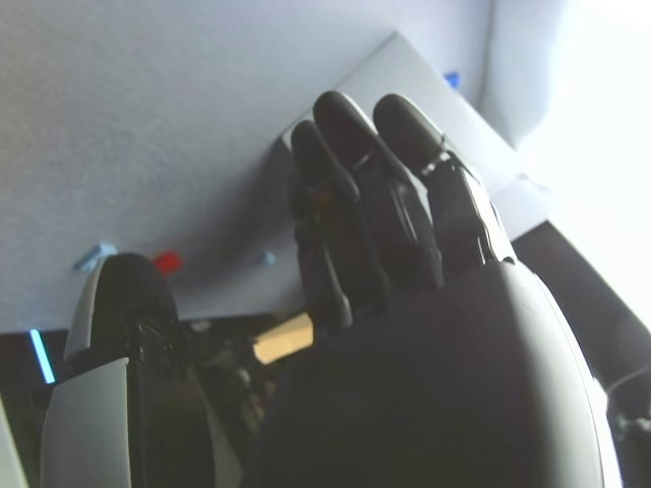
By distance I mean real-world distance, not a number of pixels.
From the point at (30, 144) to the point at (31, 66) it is 5.4 cm.
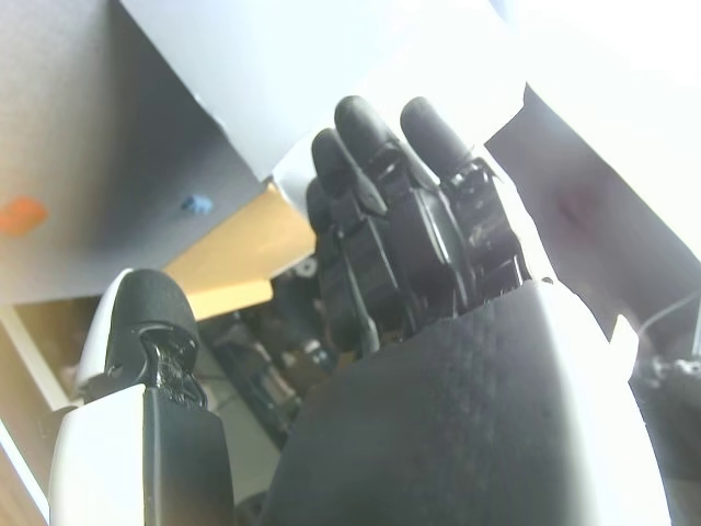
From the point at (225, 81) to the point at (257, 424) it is 274.9 cm.
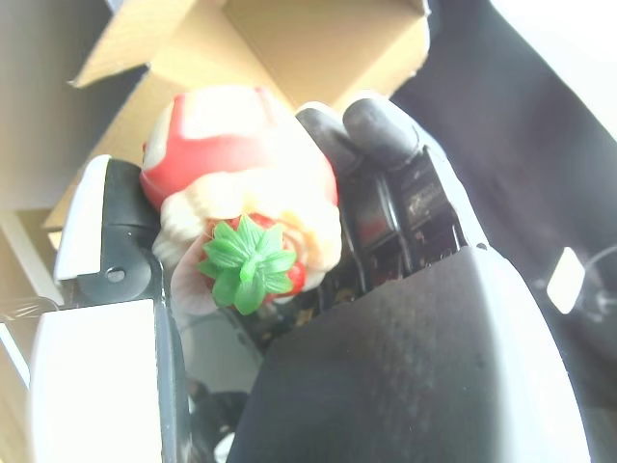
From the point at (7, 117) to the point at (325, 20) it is 31.5 cm.
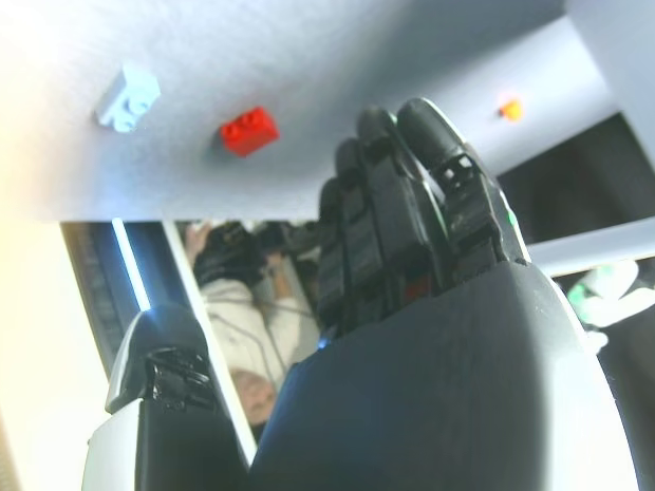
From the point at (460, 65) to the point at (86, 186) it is 27.7 cm.
